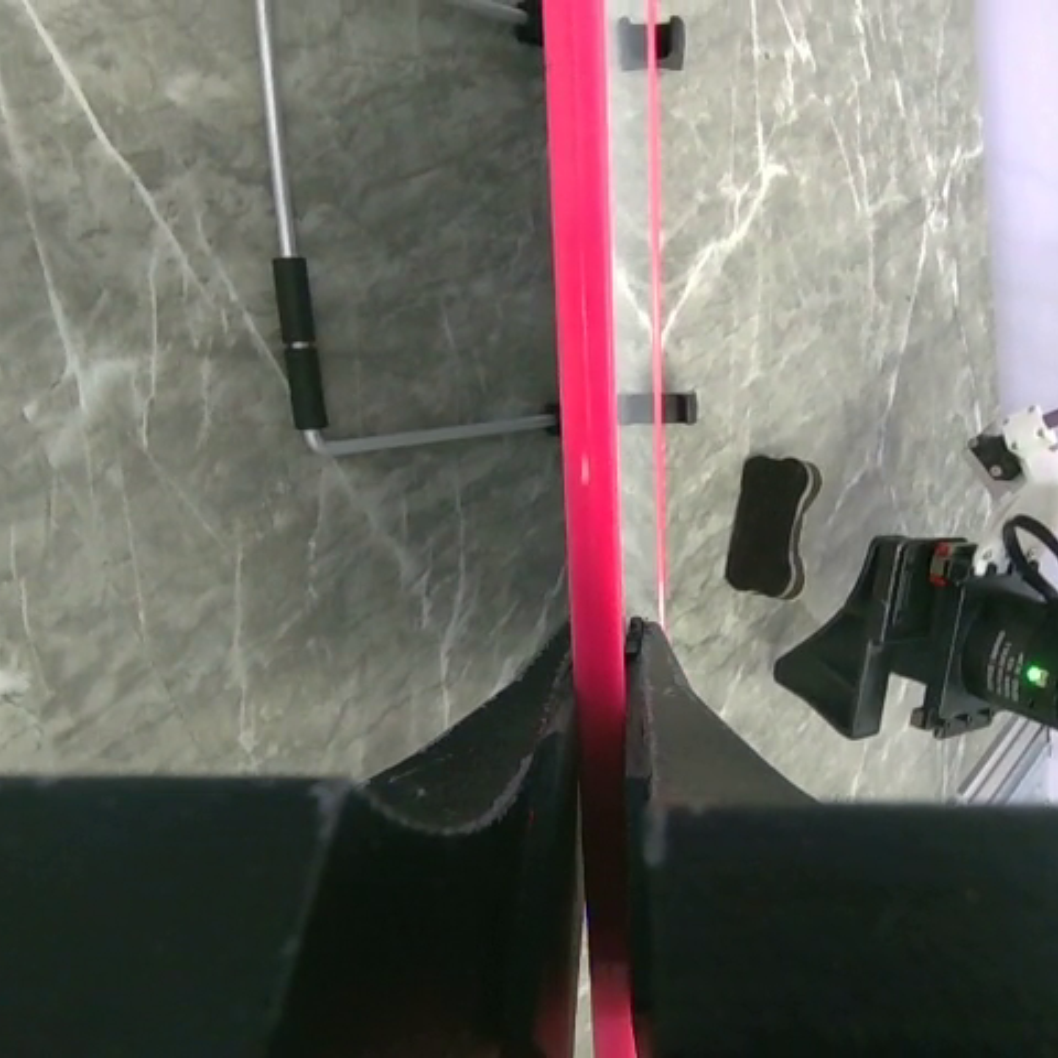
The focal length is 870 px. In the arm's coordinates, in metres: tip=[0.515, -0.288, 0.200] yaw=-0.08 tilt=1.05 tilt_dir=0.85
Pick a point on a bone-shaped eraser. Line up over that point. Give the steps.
Bone-shaped eraser: pixel (768, 527)
Spot straight below the gripper: (228, 544)
Error right in the image ≈ 0.255 m
Error up in the image ≈ -0.010 m
Image right, in the arm's axes = (cos(yaw), sin(yaw)) = (cos(-0.08), sin(-0.08)) = (0.997, -0.080)
Image up, in the arm's axes = (-sin(yaw), cos(yaw)) = (0.080, 0.997)
Move = error right × image right + error up × image up = 0.255 × (0.997, -0.080) + (-0.010) × (0.080, 0.997) = (0.253, -0.030) m
New position = tip + move = (0.515, -0.288) + (0.253, -0.030) = (0.768, -0.318) m
Distance to move = √(0.253² + (-0.030)²) = 0.255 m
Lined up to begin with (within 0.02 m)? 0.255 ≥ 0.02, so no
